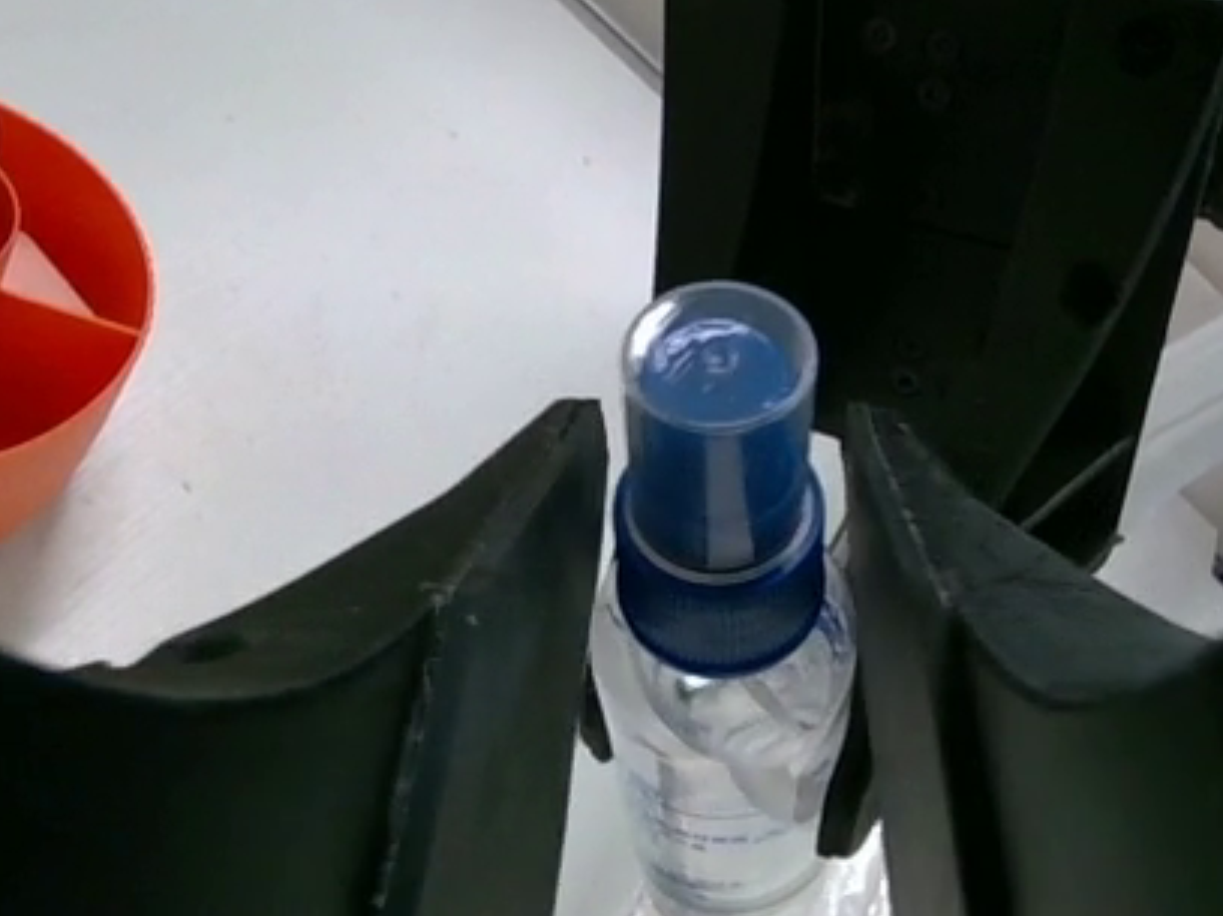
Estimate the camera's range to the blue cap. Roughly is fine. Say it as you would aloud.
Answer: Eleven centimetres.
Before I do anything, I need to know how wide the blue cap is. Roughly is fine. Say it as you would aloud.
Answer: Two centimetres.
